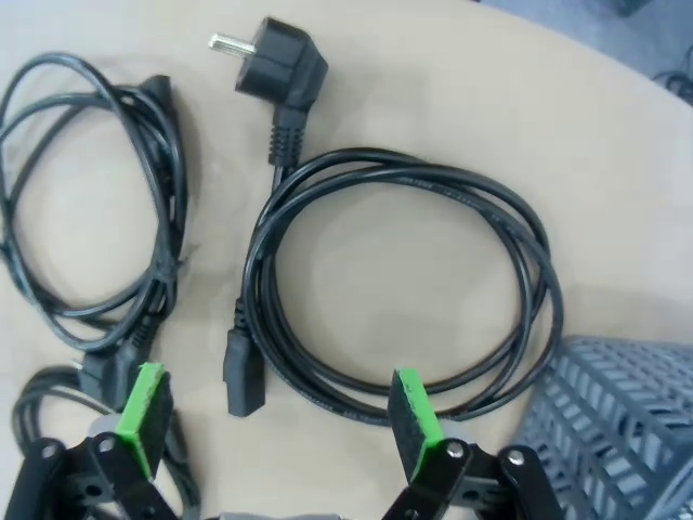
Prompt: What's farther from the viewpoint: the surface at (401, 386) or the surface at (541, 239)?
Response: the surface at (541, 239)

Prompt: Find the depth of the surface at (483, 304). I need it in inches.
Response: approx. 8.1 inches

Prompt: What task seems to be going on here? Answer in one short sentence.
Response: The gripper seems to be about to pick up a coiled cable, perhaps to put it in the basket.

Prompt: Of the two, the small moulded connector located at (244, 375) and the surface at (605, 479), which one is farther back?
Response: the small moulded connector located at (244, 375)

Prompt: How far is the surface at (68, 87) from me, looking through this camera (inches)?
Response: approx. 7.0 inches

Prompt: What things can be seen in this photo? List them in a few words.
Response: Coiled black power cables, a grey plastic basket, a pale table, gripper fingers

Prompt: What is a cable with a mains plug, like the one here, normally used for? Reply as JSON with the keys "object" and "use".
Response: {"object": "power cable", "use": "connecting an electrical device to a mains socket"}

